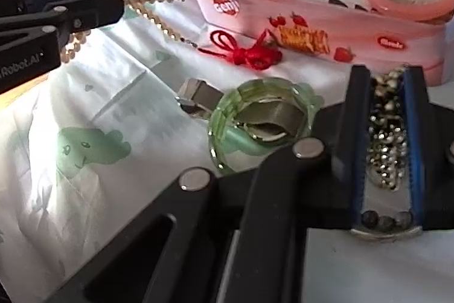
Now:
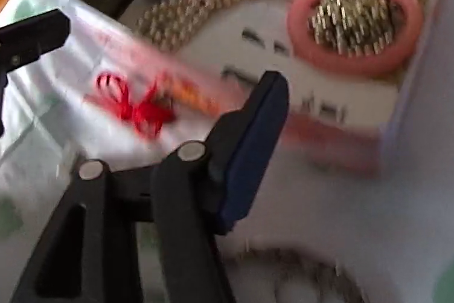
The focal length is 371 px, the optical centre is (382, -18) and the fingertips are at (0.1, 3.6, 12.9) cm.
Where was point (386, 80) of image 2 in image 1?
[441, 24]
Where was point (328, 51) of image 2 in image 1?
[397, 5]
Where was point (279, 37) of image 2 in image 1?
[358, 1]
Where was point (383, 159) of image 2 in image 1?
[447, 52]
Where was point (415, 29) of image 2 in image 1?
out of view
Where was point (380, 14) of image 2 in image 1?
out of view
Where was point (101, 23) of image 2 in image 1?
out of view
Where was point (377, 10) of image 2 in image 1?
out of view
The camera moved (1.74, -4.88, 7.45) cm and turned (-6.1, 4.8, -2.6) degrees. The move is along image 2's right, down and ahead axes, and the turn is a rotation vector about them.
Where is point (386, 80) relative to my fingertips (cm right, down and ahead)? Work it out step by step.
Match in image 1: (441, 24)
Lens distortion: small
With the camera's turn undone = (441, 24) rotated by (6.1, -4.8, 2.6) degrees = (408, -14)
Disparity in y = -14 - 80 = -94 px
Pixels from centre = -14 - (-18) = 4 px
Depth = (focal length × move down - pixels from centre × move ahead) / disparity = (371 × (-4.88) - 4 × 7.45) / (-94) = (-1810.48 - 29.8) / (-94) = -1840.28 / (-94) = 19.6 cm
Right of the camera = (x - centre x) × depth / focal length = (386 - 382) × 19.6 / 371 = 0.2 cm
Down from the camera = (y - centre y) × depth / focal length = (80 - (-18)) × 19.6 / 371 = 5.2 cm
From the fingertips = (right, down, depth) - fingertips = (0.2, 5.2, 19.6) - (0.1, 3.6, 12.9) = (0.1, 1.6, 6.7) cm
Between the fingers? no
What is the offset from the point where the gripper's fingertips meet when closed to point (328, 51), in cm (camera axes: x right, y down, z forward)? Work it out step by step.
Match in image 1: (397, 5)
Lens distortion: small
With the camera's turn undone = (397, 5) rotated by (6.1, -4.8, 2.6) degrees = (366, -35)
Disparity in y = -35 - 51 = -86 px
Pixels from centre = -35 - (-18) = -17 px
Depth = (focal length × move down - pixels from centre × move ahead) / disparity = (371 × (-4.88) - (-17) × 7.45) / (-86) = (-1810.48 - (-126.65)) / (-86) = -1683.83 / (-86) = 19.6 cm
Right of the camera = (x - centre x) × depth / focal length = (328 - 382) × 19.6 / 371 = -2.9 cm
Down from the camera = (y - centre y) × depth / focal length = (51 - (-18)) × 19.6 / 371 = 3.6 cm
From the fingertips = (right, down, depth) - fingertips = (-2.9, 3.6, 19.6) - (0.1, 3.6, 12.9) = (-3.0, 0.0, 6.7) cm
Between the fingers? no
